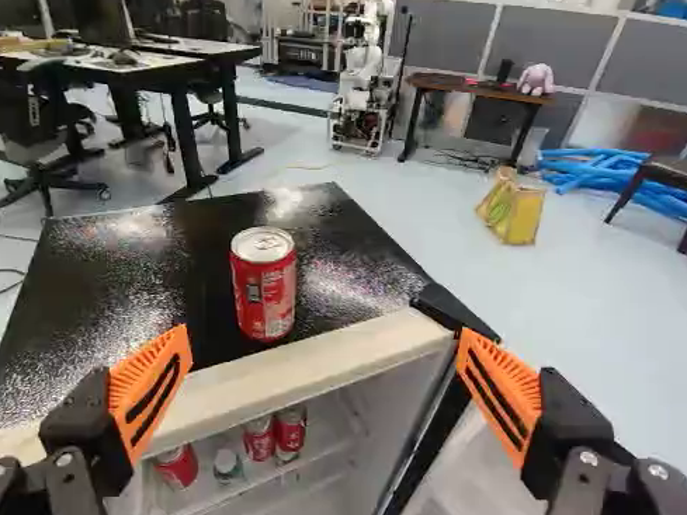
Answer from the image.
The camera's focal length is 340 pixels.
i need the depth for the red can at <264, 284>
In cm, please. 29.0 cm
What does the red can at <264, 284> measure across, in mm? 56 mm
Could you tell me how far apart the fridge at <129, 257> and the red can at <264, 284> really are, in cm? 25.0 cm
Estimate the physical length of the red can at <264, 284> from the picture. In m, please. 0.113 m
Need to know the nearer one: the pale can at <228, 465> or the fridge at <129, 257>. The fridge
